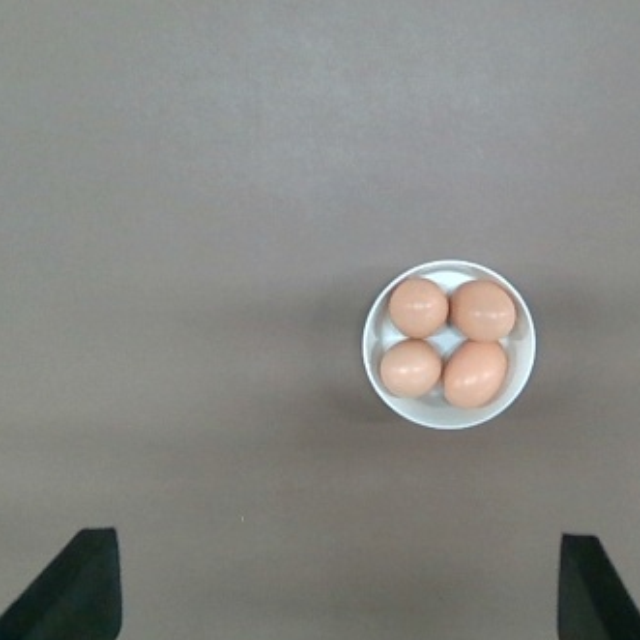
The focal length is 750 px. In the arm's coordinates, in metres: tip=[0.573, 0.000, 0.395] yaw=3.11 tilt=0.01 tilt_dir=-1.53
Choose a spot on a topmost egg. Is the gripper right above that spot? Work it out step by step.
Topmost egg: at (418, 308)
Going straight down, the gripper lands at: (375, 310)
Offset right in the image ≈ 0.029 m
Offset up in the image ≈ 0.003 m
Image right, in the arm's axes = (cos(yaw), sin(yaw)) = (cos(3.11), sin(3.11)) = (-1.000, 0.032)
Image up, in the arm's axes = (-sin(yaw), cos(yaw)) = (-0.032, -1.000)
Move = offset right * image right + offset up * image up = 0.029 * (-1.000, 0.032) + 0.003 * (-0.032, -1.000) = (-0.029, -0.002) m
Target = tip + move = (0.573, 0.000) + (-0.029, -0.002) = (0.544, -0.002) m
Distance to move = sqrt((-0.029)^2 + (-0.002)^2) = 0.029 m
Lined up (within 0.02 m)? 0.029 >= 0.02, so no
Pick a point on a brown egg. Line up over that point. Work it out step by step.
Brown egg: at (474, 376)
Going straight down, the gripper lands at: (375, 310)
Offset right in the image ≈ 0.067 m
Offset up in the image ≈ -0.045 m
Image right, in the arm's axes = (cos(yaw), sin(yaw)) = (cos(3.11), sin(3.11)) = (-1.000, 0.032)
Image up, in the arm's axes = (-sin(yaw), cos(yaw)) = (-0.032, -1.000)
Move = offset right * image right + offset up * image up = 0.067 * (-1.000, 0.032) + (-0.045) * (-0.032, -1.000) = (-0.066, 0.047) m
Target = tip + move = (0.573, 0.000) + (-0.066, 0.047) = (0.507, 0.047) m
Distance to move = sqrt((-0.066)^2 + 0.047^2) = 0.081 m
Lined up to begin with (within 0.02 m)? 0.081 >= 0.02, so no
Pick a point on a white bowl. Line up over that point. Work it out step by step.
White bowl: at (432, 410)
Going straight down, the gripper lands at: (375, 310)
Offset right in the image ≈ 0.039 m
Offset up in the image ≈ -0.074 m
Image right, in the arm's axes = (cos(yaw), sin(yaw)) = (cos(3.11), sin(3.11)) = (-1.000, 0.032)
Image up, in the arm's axes = (-sin(yaw), cos(yaw)) = (-0.032, -1.000)
Move = offset right * image right + offset up * image up = 0.039 * (-1.000, 0.032) + (-0.074) * (-0.032, -1.000) = (-0.037, 0.075) m
Target = tip + move = (0.573, 0.000) + (-0.037, 0.075) = (0.536, 0.075) m
Distance to move = sqrt((-0.037)^2 + 0.075^2) = 0.084 m
Lined up to begin with (within 0.02 m)? 0.084 >= 0.02, so no
